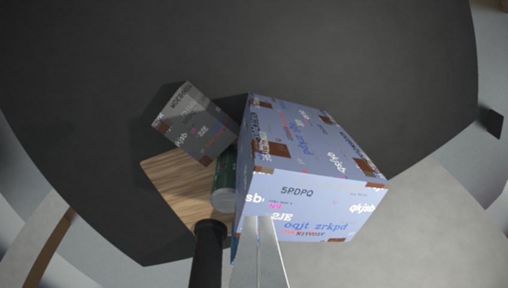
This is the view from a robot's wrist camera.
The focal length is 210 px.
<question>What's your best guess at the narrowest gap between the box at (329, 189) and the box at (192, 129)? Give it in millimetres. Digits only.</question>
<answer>5</answer>
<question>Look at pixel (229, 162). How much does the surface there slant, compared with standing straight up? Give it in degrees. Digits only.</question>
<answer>0</answer>
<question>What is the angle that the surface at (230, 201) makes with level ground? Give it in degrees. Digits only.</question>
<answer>0</answer>
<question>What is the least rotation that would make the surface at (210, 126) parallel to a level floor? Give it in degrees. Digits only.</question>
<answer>0</answer>
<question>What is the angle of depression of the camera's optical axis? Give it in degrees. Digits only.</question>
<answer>61</answer>
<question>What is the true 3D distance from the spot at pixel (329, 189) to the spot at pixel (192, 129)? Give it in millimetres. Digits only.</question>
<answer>231</answer>
